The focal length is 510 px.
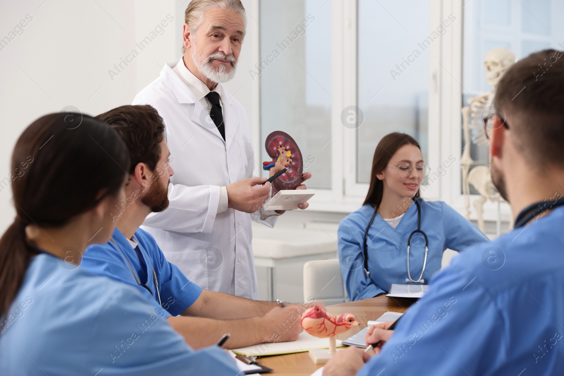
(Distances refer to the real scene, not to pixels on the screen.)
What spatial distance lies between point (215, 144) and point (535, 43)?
7.96ft

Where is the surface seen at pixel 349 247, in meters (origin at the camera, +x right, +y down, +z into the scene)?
(0.33, 0.29, 2.52)

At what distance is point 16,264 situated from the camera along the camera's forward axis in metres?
0.84

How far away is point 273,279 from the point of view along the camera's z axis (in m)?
3.81

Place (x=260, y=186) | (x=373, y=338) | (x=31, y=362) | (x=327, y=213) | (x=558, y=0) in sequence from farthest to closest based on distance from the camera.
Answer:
(x=327, y=213) → (x=558, y=0) → (x=260, y=186) → (x=373, y=338) → (x=31, y=362)

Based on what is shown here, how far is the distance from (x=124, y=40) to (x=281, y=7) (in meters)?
1.44

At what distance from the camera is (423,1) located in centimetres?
378

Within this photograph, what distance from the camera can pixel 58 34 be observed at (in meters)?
3.38

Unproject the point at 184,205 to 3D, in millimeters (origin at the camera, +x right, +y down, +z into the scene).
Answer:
(-381, 70, 1992)

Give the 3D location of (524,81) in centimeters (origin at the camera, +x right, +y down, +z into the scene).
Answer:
(41, -18, 87)

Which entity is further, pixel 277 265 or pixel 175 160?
pixel 277 265

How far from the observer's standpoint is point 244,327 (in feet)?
4.91

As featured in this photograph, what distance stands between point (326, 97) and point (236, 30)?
212cm

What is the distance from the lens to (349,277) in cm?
246

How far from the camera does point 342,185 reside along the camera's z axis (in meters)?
4.23

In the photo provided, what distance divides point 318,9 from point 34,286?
12.9ft

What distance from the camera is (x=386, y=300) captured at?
6.82 feet

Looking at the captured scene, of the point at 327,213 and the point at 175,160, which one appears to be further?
the point at 327,213

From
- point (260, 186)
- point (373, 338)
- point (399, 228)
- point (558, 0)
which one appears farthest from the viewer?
point (558, 0)

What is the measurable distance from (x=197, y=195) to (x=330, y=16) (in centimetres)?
275

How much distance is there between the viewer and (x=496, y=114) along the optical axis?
0.94 metres

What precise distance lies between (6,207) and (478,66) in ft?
10.5

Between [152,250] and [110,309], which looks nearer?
[110,309]
